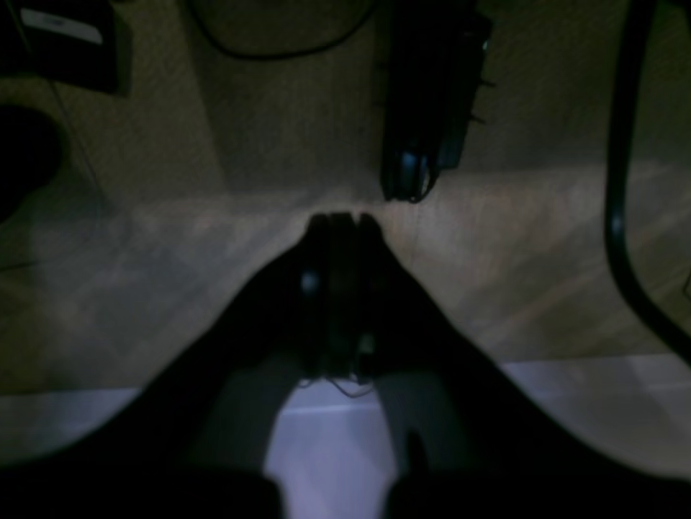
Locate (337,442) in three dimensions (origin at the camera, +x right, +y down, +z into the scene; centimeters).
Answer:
(-2.1, 49.2, 104.3)

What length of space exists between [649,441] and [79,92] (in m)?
1.52

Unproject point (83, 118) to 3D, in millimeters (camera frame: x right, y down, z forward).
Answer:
(-395, -212, 577)

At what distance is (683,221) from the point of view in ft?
2.79

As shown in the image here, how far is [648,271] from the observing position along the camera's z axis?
3.123ft

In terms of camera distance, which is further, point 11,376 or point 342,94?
point 11,376

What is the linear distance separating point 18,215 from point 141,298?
10.77 inches

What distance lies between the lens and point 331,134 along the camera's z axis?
613 mm

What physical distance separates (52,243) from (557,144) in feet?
3.11

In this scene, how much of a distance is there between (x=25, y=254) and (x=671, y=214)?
4.345 ft

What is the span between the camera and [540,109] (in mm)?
632

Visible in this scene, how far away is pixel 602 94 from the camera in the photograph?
0.62 m

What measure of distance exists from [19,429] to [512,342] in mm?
1388

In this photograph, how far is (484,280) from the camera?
921 millimetres

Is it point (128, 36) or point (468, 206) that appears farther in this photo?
point (468, 206)

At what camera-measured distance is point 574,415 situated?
1.13m

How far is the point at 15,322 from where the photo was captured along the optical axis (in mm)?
893

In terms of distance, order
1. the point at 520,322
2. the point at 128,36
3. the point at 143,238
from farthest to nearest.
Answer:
the point at 520,322, the point at 143,238, the point at 128,36

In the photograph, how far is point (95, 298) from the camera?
85.0cm

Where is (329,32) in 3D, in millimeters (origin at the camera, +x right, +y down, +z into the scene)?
(-22, -298, 515)

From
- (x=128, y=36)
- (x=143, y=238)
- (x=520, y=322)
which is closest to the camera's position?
(x=128, y=36)

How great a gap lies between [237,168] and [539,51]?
48.7 cm

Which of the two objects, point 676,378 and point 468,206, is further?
point 676,378
